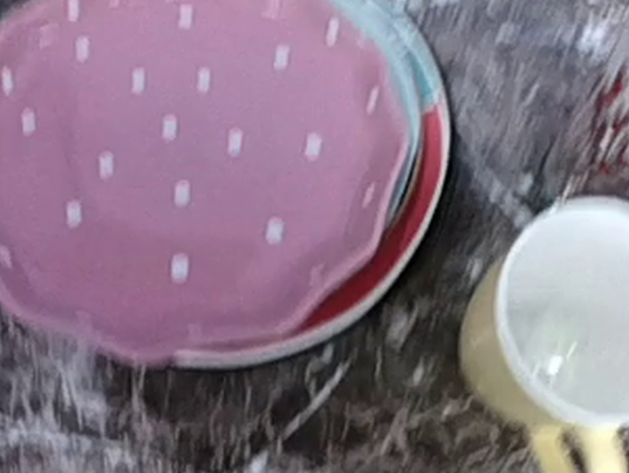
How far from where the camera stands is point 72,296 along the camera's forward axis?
26.8 cm

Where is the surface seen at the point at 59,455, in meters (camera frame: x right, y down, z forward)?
(-0.120, 0.098, 0.308)

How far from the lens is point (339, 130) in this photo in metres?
0.310

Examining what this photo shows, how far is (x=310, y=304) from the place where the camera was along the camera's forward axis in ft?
0.898

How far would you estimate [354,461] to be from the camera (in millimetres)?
312

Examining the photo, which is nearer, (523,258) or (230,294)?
(523,258)

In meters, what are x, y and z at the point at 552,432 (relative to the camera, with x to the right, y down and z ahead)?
(0.101, 0.084, 0.287)

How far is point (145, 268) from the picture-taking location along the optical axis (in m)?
0.277

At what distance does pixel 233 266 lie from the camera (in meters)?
0.281

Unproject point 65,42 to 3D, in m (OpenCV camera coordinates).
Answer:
(-0.117, -0.090, 0.313)

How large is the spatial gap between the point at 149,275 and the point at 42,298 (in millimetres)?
43

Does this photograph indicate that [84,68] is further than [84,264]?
Yes

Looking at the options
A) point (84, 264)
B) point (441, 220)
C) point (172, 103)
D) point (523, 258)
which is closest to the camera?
point (523, 258)

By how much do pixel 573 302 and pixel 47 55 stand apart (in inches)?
9.89

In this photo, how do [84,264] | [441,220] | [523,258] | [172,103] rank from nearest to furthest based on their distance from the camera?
[523,258], [84,264], [172,103], [441,220]

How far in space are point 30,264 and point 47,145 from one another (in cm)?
5.5

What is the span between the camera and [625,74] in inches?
9.51

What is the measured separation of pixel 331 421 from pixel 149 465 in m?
0.086

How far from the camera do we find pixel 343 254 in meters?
0.286

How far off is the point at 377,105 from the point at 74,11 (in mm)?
150

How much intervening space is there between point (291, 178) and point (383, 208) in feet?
0.137

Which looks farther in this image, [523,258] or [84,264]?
[84,264]

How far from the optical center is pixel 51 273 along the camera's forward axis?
0.889ft
